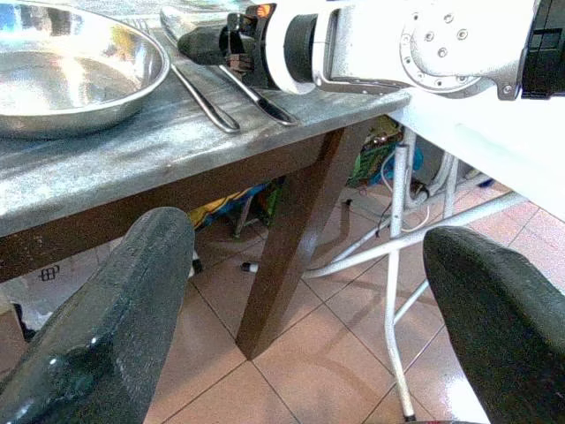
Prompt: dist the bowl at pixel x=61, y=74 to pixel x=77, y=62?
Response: around 1.7 centimetres

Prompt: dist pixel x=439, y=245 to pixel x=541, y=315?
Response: around 3.2 centimetres

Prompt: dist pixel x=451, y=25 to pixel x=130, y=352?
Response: around 20.4 centimetres

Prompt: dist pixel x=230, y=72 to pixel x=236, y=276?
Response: around 76.2 centimetres

